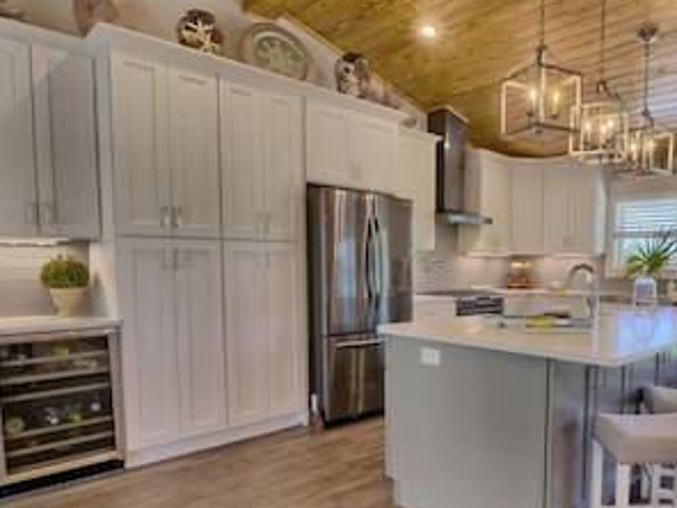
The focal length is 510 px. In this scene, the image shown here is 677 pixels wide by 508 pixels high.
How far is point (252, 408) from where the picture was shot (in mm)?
3700

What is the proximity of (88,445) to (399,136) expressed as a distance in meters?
3.33

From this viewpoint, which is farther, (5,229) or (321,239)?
(321,239)

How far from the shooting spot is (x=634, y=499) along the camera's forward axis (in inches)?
97.8

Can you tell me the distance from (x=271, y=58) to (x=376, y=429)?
294cm

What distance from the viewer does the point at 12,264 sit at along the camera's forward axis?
3.57m

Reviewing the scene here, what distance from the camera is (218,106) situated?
3687 mm

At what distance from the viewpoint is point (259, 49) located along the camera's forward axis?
13.9 ft

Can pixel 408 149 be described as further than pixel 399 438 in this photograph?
Yes

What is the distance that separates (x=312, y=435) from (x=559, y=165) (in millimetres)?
4262

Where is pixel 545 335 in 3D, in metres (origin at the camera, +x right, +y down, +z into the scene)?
(0.93, 0.36, 2.12)

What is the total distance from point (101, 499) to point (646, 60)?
471 centimetres

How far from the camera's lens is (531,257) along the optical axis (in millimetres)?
6529

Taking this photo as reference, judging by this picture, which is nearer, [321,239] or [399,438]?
[399,438]

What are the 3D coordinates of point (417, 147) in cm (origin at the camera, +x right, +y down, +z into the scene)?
(86, -102, 518)

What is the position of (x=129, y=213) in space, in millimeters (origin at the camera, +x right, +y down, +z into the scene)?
(-1155, -198, 3362)

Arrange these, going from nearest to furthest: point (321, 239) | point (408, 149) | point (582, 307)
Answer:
point (582, 307) → point (321, 239) → point (408, 149)

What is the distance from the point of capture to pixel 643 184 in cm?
537

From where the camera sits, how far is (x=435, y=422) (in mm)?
2322

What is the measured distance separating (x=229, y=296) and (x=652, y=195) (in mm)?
4645

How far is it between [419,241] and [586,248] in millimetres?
2115

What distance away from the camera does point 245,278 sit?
3.75 metres

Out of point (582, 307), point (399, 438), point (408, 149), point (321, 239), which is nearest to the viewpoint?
point (399, 438)
